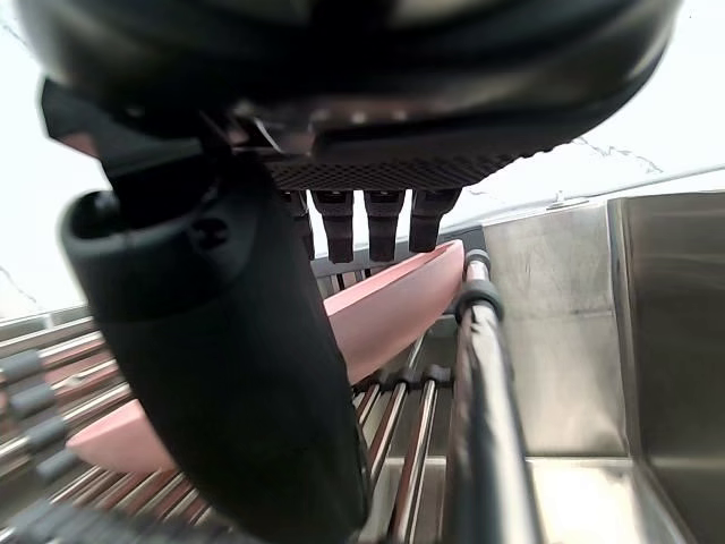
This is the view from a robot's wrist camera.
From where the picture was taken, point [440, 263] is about 5.2 inches away.
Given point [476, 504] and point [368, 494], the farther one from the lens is point [368, 494].
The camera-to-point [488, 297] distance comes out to 4.3 inches.
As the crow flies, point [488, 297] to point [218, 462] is 3.4 inches.
